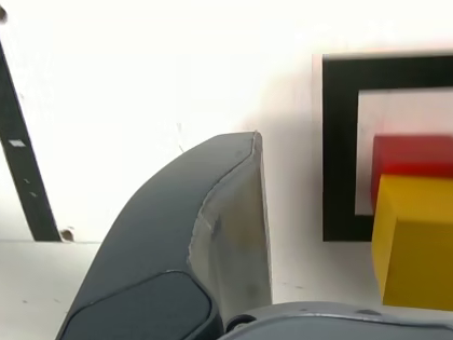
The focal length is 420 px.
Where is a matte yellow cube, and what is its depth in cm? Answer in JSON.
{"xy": [440, 233], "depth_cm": 15.4}
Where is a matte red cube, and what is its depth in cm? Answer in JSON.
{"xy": [414, 155], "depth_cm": 19.2}
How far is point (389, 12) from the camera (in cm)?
19.6
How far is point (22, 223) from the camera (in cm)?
27.2
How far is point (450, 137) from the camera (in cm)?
21.2
